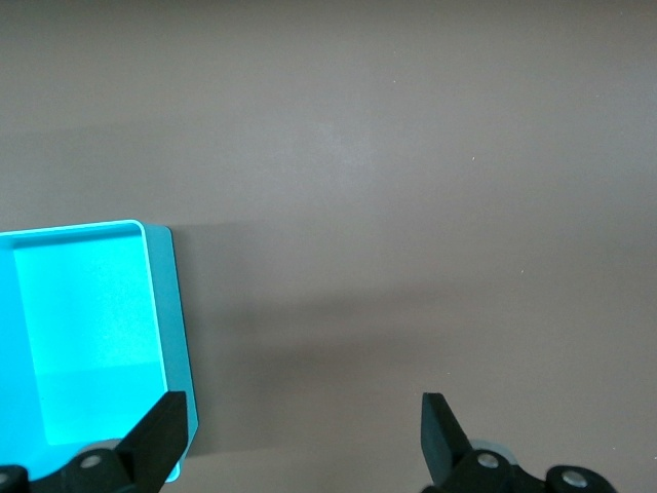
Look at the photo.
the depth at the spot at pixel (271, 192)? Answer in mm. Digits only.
547

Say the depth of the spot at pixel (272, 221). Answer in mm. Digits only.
550

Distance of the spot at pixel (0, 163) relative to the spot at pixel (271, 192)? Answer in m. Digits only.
0.37

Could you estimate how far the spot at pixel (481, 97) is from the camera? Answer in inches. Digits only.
21

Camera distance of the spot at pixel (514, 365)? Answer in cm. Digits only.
58

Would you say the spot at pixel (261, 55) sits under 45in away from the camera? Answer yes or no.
yes

